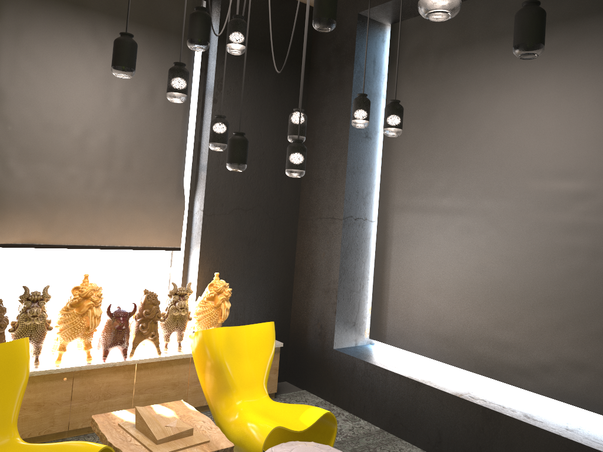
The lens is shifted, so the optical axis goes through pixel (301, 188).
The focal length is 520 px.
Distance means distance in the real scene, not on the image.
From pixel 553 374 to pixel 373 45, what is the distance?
3273mm

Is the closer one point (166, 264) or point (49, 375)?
point (49, 375)

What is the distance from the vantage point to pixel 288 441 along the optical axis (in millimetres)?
3713

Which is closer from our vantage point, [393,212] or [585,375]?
[585,375]

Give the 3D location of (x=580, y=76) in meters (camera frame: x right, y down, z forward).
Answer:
(1.99, -0.80, 3.72)

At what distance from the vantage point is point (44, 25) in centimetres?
414

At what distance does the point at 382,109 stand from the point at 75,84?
9.29 feet

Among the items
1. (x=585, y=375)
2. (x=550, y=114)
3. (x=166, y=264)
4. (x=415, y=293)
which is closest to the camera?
(x=585, y=375)

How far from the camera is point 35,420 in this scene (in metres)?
3.57

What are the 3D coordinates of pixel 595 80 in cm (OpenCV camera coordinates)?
(205, -75, 363)

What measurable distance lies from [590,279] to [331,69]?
301cm

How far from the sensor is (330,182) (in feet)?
16.7

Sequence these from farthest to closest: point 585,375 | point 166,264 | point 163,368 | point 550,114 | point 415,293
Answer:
point 166,264
point 415,293
point 163,368
point 550,114
point 585,375

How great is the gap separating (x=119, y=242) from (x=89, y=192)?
0.50 meters

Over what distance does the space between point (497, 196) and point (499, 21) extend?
1.44 m

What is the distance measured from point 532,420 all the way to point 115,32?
4364mm

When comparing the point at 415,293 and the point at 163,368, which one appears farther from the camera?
the point at 415,293

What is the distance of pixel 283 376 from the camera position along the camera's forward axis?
5.35 m

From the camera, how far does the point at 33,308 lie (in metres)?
3.50

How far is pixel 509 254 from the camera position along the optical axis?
158 inches

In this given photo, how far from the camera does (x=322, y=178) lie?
5198 mm

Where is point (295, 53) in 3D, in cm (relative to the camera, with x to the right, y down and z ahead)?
(-6, -140, 540)

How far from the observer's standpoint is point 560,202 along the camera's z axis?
375cm
